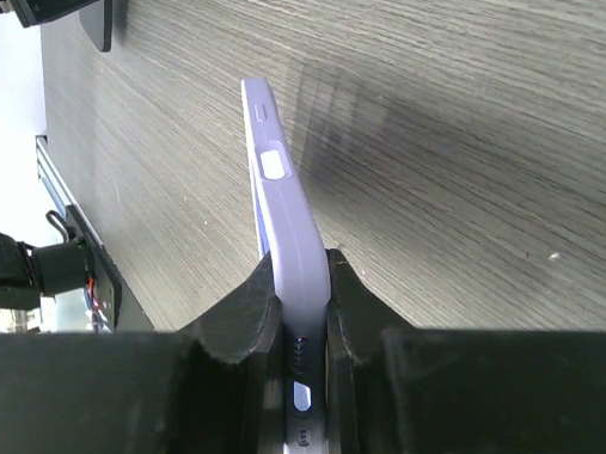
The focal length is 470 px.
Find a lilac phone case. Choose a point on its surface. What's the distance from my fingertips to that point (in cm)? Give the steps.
Where the fingertips would meet: pixel (306, 258), depth ≈ 14.9 cm
Lilac phone case: pixel (287, 231), depth ≈ 10.7 cm
Ahead = object depth - fingertip depth = 10.7 - 14.9 = -4.2 cm
Right of the fingertips ≈ -0.3 cm
Down from the fingertips ≈ -1.1 cm
Distance = √(ahead² + right² + down²) = √((-4.2)² + (-0.3)² + (-1.1)²) = 4.4 cm
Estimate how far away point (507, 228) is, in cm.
16.3
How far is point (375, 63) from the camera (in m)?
0.197
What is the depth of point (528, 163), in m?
0.154
